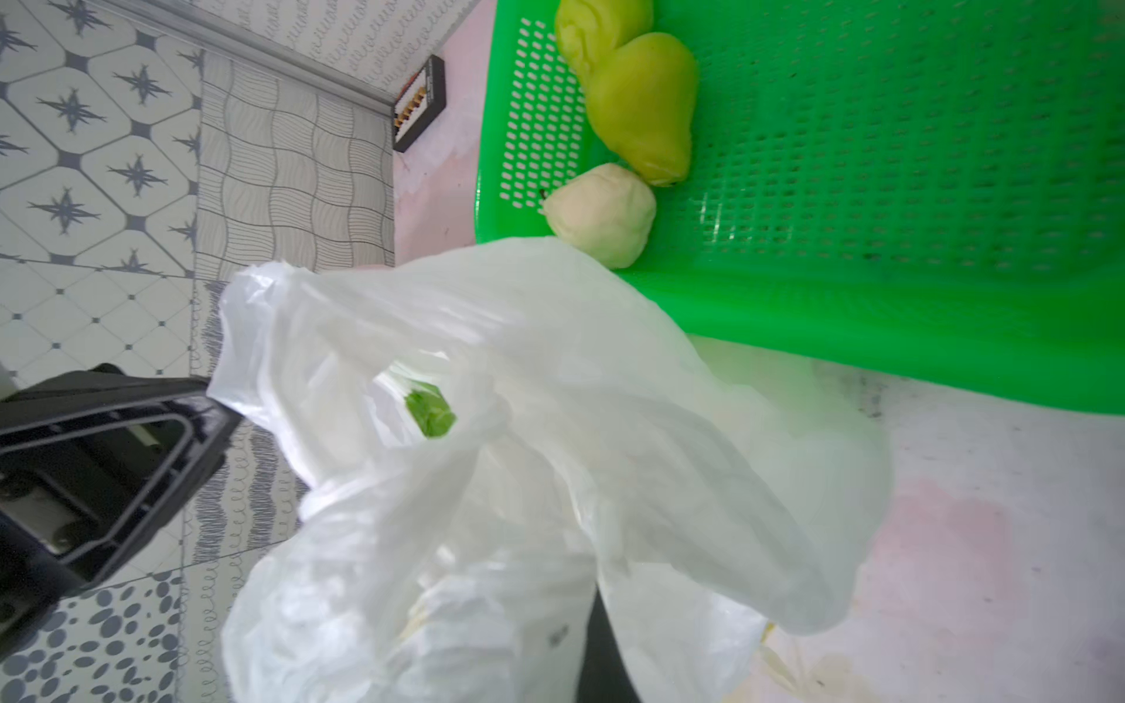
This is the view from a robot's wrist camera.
1. Test: the small green pear at (642,89) width greater than 3 centimetres? Write 1 for yes and 0 for no.
1
2. Given the green basket and the small green pear at (642,89), return the one farther from the camera.
the small green pear
3. What is the Euclidean distance between the small green pear at (642,89) and the green basket at (892,223)?
15.7 centimetres
